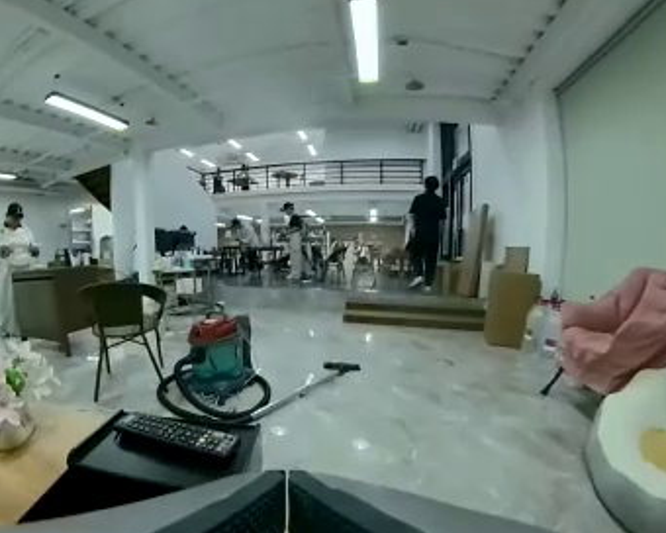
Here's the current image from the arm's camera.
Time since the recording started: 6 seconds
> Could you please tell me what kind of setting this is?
A large indoor workspace
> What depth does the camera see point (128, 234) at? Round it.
Roughly 469cm.
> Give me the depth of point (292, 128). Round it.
Roughly 405cm.
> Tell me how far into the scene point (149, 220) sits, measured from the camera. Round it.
Roughly 448cm.
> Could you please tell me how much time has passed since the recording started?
It has been 6 seconds since the recording started.
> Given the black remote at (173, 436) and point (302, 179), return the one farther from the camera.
Point (302, 179).
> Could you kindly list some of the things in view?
In view there are a vacuum cleaner, a remote control, a dark chair, white flowers, a desk, cardboard-coloured boxes, a pink cloth-like item on a seat, and several people.
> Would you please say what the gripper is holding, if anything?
The gripper does not appear to be holding anything.
